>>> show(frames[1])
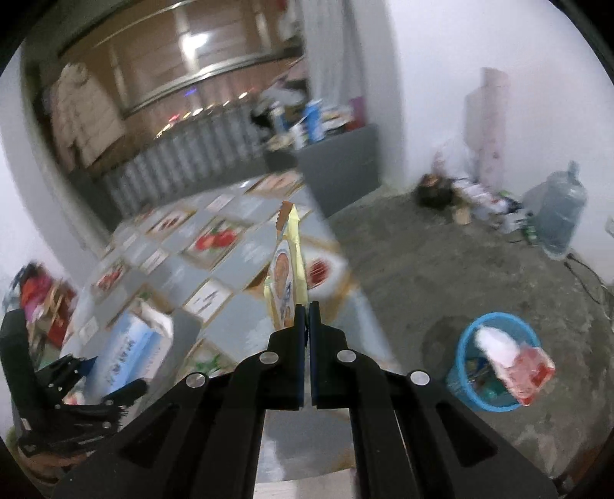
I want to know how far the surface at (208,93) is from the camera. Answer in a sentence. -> I'd say 1745 millimetres.
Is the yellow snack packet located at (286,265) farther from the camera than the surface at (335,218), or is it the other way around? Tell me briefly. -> Probably the surface at (335,218).
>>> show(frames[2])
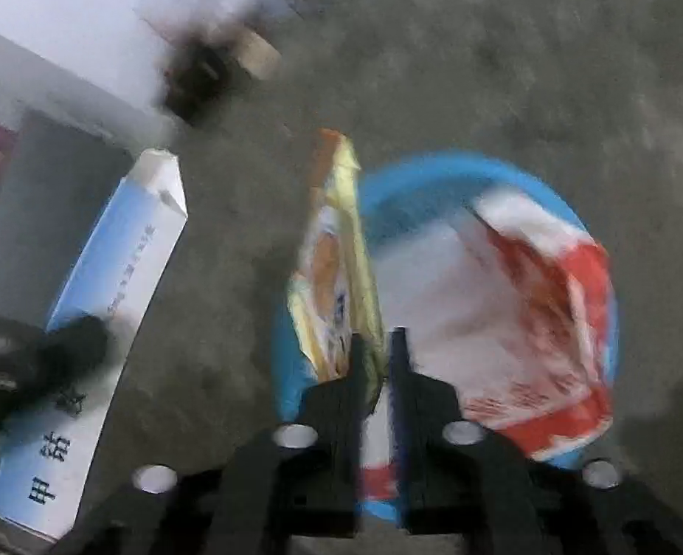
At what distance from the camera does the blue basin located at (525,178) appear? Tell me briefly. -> About 262 millimetres from the camera.
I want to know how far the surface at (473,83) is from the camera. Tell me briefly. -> 560 millimetres, roughly.
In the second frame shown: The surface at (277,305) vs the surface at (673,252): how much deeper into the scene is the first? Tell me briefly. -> Roughly 340 millimetres.
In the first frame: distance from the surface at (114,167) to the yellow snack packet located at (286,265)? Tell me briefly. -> Close to 2709 millimetres.
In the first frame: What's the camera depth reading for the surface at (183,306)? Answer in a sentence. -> The depth is 309 millimetres.
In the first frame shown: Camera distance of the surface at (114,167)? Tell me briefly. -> About 1753 millimetres.
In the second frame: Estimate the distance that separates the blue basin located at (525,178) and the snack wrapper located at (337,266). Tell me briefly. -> Straight line: 168 millimetres.
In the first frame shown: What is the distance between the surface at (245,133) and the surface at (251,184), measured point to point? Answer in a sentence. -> They're about 1942 millimetres apart.
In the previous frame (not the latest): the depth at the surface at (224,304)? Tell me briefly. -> Maybe 298 millimetres.
